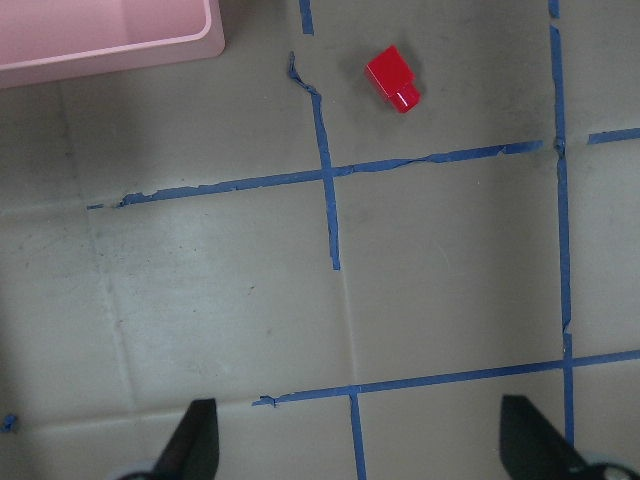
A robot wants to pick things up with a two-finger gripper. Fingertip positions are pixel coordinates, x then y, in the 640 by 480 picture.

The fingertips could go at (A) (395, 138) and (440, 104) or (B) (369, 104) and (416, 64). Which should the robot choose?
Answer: B

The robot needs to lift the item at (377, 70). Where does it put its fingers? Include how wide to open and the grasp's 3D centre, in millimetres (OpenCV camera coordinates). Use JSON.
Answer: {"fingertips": [[370, 101], [415, 67]], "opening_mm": 54, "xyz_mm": [64, -147, 447]}

